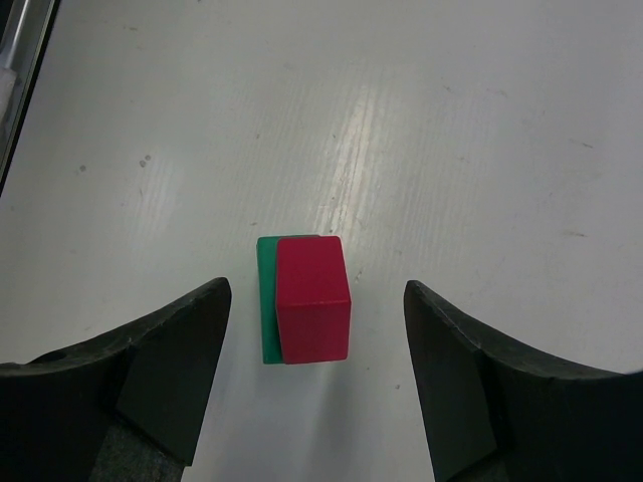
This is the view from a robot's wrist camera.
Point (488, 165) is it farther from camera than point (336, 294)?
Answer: yes
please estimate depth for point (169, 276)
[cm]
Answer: 25.4
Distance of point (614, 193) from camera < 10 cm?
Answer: no
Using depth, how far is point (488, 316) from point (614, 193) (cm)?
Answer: 12.6
